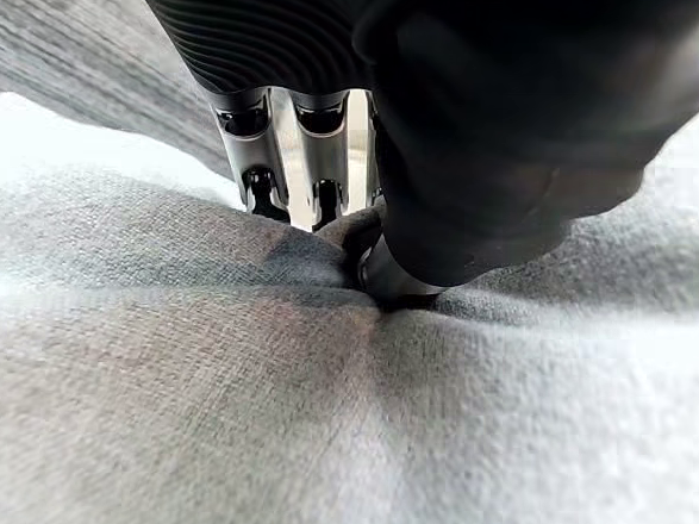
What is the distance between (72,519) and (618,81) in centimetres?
11.5

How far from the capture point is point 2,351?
0.085 m

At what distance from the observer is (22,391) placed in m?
0.081

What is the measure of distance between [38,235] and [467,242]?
9.5cm

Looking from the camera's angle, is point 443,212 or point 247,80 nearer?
point 443,212

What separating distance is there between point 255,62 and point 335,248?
46mm

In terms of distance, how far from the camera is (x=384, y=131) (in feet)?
0.236

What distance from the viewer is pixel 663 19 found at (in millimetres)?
41

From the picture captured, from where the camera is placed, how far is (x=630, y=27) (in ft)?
0.138

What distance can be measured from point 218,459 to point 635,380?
0.099 m

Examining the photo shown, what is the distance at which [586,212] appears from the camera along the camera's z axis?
0.222ft

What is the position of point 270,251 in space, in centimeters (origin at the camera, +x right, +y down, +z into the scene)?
(-1.9, -0.2, 9.0)

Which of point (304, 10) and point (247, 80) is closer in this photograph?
point (304, 10)

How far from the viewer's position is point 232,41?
8.3cm

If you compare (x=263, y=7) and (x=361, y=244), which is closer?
(x=263, y=7)

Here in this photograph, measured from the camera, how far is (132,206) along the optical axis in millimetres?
93

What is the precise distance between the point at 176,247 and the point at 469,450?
0.268 ft

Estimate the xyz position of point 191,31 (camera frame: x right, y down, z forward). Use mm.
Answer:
(-33, -49, 83)

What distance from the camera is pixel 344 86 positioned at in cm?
9.2

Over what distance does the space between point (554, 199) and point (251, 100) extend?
0.271 feet

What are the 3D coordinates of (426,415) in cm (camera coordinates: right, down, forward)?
(1.9, 3.7, 8.7)
